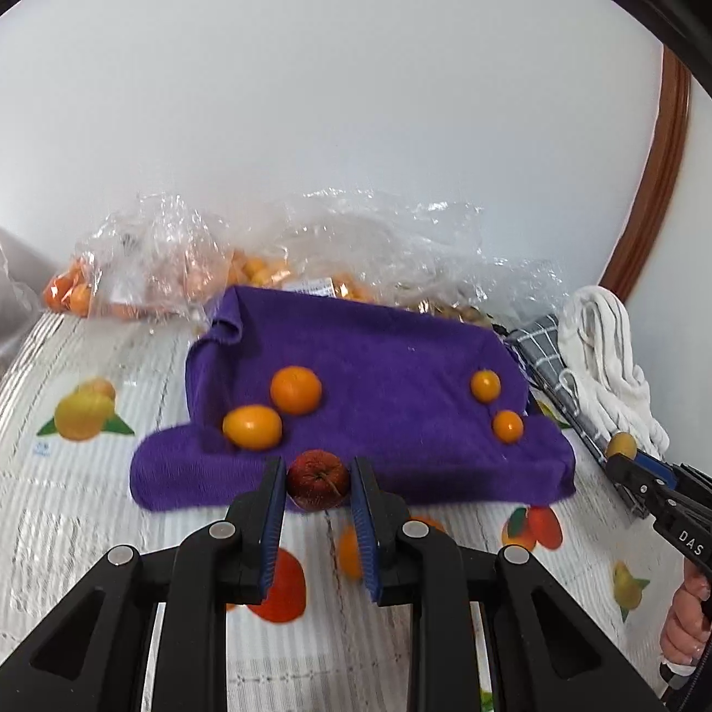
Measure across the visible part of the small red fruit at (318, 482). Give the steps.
True size ≈ 2.4 cm
Endpoints: (318, 449), (318, 511)
Size in the image = 511 - 449 = 62 px
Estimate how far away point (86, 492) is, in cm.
18.3
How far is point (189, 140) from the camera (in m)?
0.309
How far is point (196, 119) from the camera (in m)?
0.292
